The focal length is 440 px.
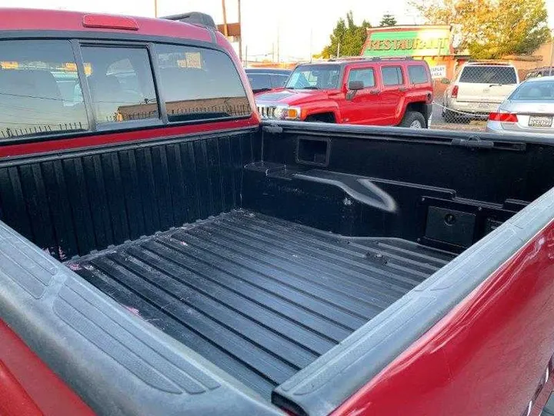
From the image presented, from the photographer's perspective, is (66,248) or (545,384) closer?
(545,384)

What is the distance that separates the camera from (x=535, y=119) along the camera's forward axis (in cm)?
708

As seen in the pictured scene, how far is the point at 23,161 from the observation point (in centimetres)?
235

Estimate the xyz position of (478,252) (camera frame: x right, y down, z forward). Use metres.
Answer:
(0.52, 0.11, 1.12)

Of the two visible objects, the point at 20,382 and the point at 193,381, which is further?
the point at 20,382

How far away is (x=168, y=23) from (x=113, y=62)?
54 cm

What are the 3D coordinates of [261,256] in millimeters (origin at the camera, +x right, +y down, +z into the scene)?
(-104, 323, 2883)

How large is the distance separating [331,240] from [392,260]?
0.49 meters

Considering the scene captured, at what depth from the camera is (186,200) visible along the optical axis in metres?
3.26

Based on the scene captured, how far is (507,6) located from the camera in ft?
86.3

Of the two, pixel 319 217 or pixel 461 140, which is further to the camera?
pixel 319 217

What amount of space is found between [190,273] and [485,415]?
1.82 m

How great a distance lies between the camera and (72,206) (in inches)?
103

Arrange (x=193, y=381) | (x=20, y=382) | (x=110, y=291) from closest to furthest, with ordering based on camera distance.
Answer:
(x=193, y=381) → (x=20, y=382) → (x=110, y=291)

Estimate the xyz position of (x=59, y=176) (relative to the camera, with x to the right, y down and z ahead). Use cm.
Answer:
(-126, -19, 254)

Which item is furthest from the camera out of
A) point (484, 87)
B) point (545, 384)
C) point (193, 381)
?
point (484, 87)

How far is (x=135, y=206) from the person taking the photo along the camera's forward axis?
2.96 metres

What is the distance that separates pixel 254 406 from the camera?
63 centimetres

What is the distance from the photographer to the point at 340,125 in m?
3.32

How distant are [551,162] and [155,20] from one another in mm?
2607

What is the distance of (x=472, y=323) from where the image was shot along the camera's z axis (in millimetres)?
1010

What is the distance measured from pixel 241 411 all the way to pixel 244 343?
1426 millimetres

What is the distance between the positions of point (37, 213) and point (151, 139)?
85 cm
